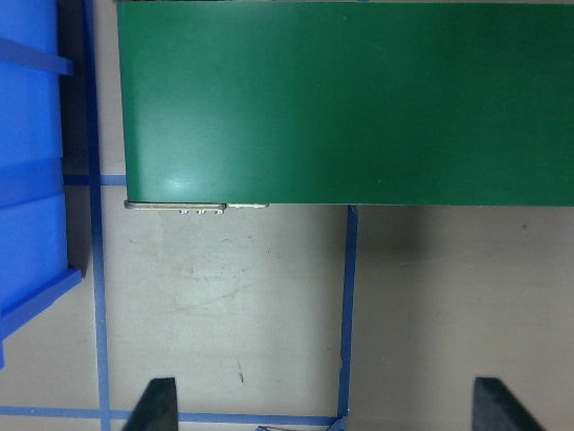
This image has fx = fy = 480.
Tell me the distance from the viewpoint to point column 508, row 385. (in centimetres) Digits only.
47.8
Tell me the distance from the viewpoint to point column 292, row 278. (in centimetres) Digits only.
46.4
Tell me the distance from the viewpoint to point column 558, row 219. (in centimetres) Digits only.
44.8
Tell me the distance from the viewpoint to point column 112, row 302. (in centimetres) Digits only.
47.2
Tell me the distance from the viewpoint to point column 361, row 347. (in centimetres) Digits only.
47.4
